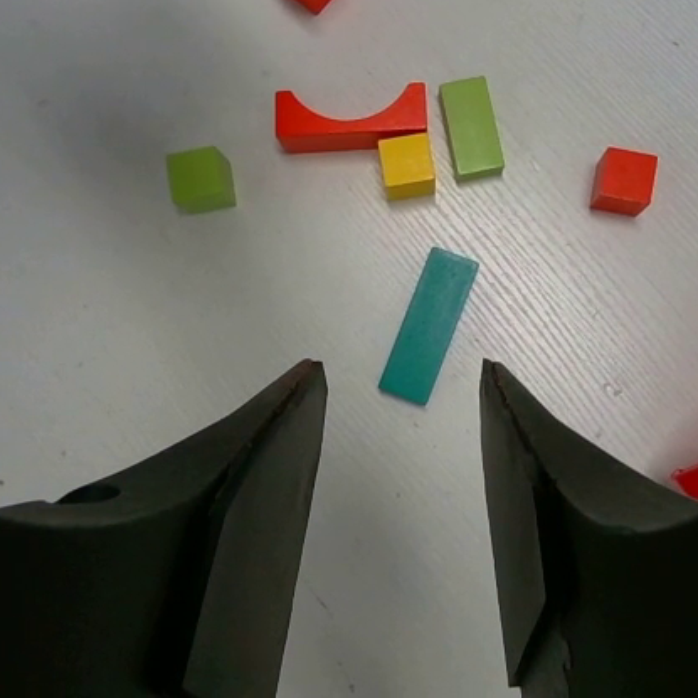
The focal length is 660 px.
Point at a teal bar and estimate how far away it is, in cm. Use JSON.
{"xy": [446, 281], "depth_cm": 32.9}
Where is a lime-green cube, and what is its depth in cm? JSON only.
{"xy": [199, 172], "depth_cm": 32.3}
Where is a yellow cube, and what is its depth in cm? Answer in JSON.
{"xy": [407, 169], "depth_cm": 32.2}
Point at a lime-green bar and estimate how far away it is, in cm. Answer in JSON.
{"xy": [465, 100], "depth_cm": 33.7}
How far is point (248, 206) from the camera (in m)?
0.345
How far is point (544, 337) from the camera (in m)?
0.334
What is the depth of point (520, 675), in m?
0.090
